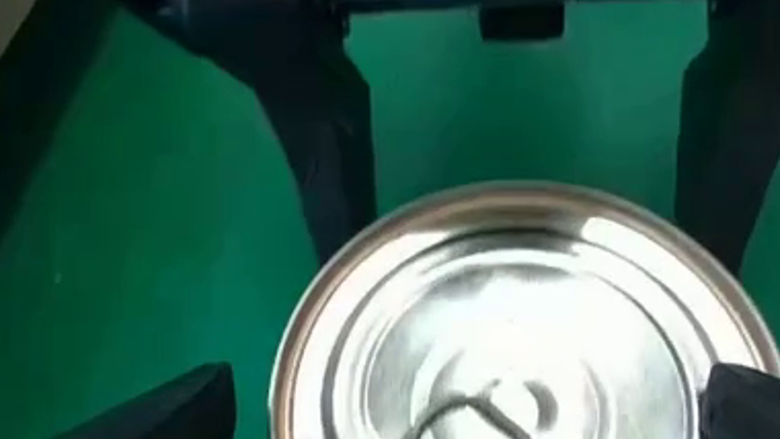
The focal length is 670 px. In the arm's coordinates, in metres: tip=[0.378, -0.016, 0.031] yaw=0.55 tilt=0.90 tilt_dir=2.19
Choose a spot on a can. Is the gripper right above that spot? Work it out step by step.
Can: pixel (522, 421)
Spot straight below the gripper: (481, 404)
Offset right in the picture ≈ 0.007 m
Offset up in the picture ≈ -0.002 m
Picture right, in the arm's axes = (cos(yaw), sin(yaw)) = (cos(0.55), sin(0.55)) = (0.853, 0.523)
Picture up, in the arm's axes = (-sin(yaw), cos(yaw)) = (-0.523, 0.853)
Move = offset right × picture right + offset up × picture up = 0.007 × (0.853, 0.523) + (-0.002) × (-0.523, 0.853) = (0.007, 0.002) m
Goal = tip + move = (0.378, -0.016) + (0.007, 0.002) = (0.385, -0.014) m
Distance to move = √(0.007² + 0.002²) = 0.007 m
Lined up (within 0.02 m)? 0.007 < 0.02, so yes
